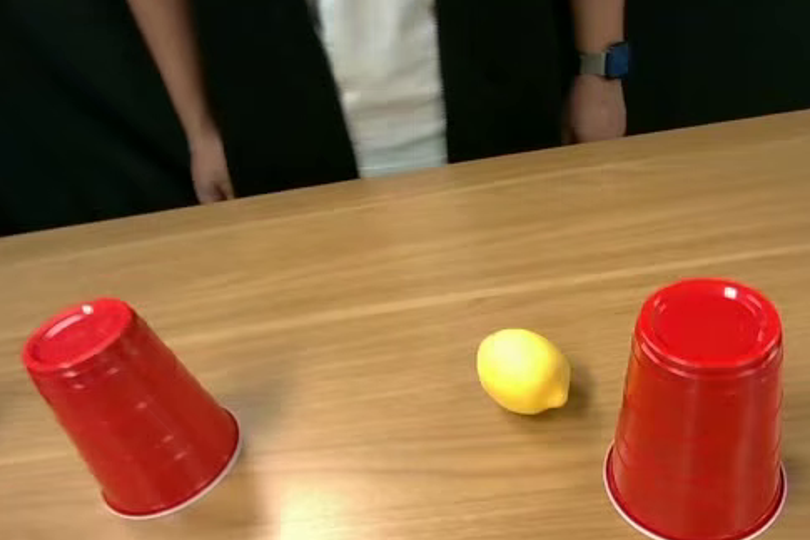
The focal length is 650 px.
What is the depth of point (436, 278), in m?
0.544
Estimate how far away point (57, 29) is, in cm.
64.0
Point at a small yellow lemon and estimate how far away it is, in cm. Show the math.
Position in the image: (523, 373)
Opposite edges: (476, 371), (572, 371)
Apparent size = 572 - 476 = 96 px
Real size ≈ 5.9 cm
Distance from the camera = focal length * real size / apparent size = 650 * 5.9 / 96 = 39.9 cm
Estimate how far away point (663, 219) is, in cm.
55.3
